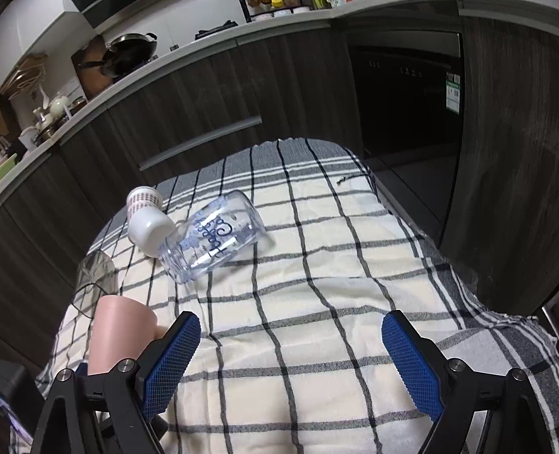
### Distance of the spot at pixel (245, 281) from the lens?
approx. 27.2 centimeters

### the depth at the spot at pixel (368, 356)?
approx. 17.3 centimeters

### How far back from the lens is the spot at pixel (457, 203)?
approx. 48.5 centimeters

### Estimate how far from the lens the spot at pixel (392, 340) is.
approx. 9.2 centimeters

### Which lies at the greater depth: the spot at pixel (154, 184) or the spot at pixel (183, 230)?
the spot at pixel (154, 184)

